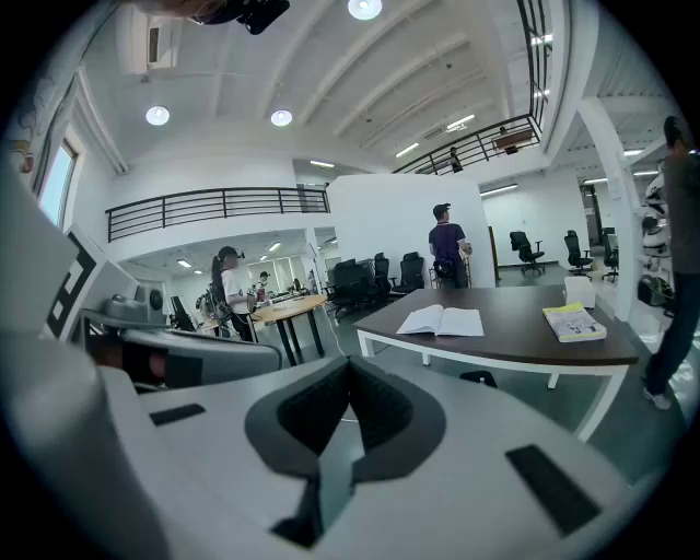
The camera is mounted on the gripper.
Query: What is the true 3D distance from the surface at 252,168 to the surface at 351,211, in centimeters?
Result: Estimated: 335.3 centimeters.
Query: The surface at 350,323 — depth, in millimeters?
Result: The surface at 350,323 sits about 3062 millimeters away.
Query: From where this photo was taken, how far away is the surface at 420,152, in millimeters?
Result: About 6253 millimeters.
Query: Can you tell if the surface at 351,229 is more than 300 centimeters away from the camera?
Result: Yes.
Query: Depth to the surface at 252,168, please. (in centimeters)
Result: It's roughly 403.2 centimeters from the lens.
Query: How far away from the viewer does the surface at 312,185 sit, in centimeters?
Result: Somewhere near 689.3 centimeters.
